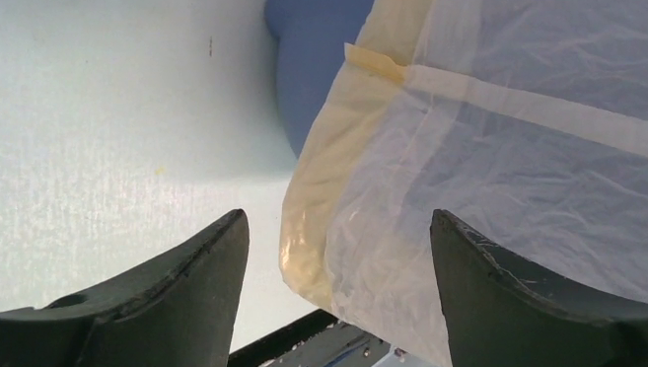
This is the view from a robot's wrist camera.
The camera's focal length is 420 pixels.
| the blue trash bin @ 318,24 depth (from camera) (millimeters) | 218 |
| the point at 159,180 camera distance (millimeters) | 242 |
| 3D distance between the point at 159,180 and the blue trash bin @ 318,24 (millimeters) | 123 |
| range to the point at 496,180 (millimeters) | 143 |
